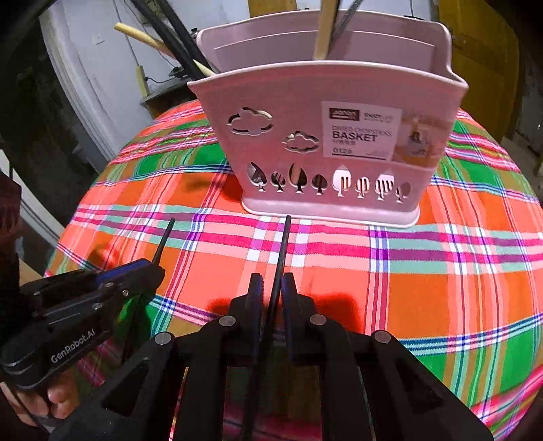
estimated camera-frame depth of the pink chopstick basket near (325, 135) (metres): 0.095
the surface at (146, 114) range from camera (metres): 1.040
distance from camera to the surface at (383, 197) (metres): 0.121
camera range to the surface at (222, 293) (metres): 0.130
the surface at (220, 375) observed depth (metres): 0.052
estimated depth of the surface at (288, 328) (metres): 0.076
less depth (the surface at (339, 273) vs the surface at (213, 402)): surface at (213, 402)
